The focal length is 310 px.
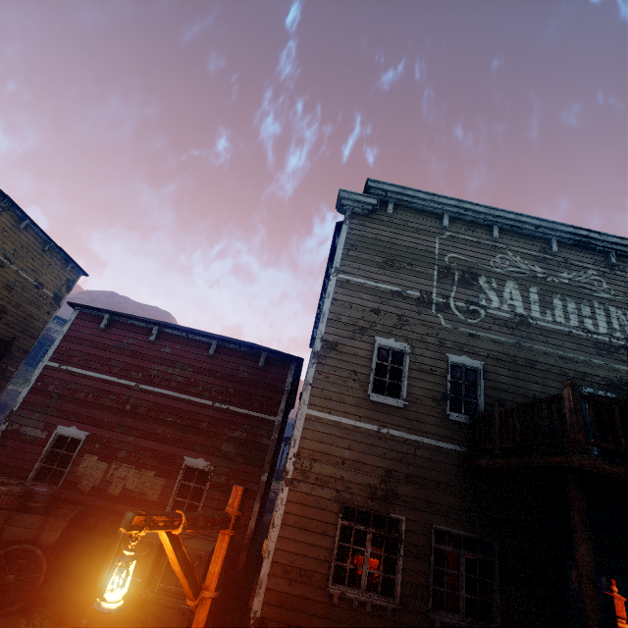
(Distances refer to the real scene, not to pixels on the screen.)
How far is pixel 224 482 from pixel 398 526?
16.9 feet

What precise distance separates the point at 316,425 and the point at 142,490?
5739 mm

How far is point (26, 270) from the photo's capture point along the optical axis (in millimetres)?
15062

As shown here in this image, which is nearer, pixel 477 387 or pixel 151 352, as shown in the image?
pixel 477 387

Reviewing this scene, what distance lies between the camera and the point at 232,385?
10516 millimetres

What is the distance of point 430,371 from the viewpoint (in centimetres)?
826

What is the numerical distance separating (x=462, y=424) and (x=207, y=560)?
6612mm

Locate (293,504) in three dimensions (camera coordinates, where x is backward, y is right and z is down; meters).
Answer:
(-6.70, -0.43, 4.07)

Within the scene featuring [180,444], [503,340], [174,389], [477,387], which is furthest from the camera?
[174,389]

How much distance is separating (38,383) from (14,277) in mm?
7842

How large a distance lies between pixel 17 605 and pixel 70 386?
5.51 m

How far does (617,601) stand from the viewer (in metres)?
8.43

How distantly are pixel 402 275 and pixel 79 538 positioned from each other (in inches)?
452

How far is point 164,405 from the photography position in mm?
10062

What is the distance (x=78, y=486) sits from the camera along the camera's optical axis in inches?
351

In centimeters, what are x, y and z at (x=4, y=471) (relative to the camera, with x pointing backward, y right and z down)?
(-892, -880, 447)

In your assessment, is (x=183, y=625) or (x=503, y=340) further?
(x=503, y=340)

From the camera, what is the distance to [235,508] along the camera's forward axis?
4.07m

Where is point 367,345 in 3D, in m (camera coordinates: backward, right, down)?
(-8.42, 1.43, 0.86)

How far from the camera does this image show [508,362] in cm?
859

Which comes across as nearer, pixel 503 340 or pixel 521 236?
pixel 503 340

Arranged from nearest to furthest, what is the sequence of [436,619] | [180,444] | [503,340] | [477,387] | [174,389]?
1. [436,619]
2. [477,387]
3. [503,340]
4. [180,444]
5. [174,389]

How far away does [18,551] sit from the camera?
21.4ft
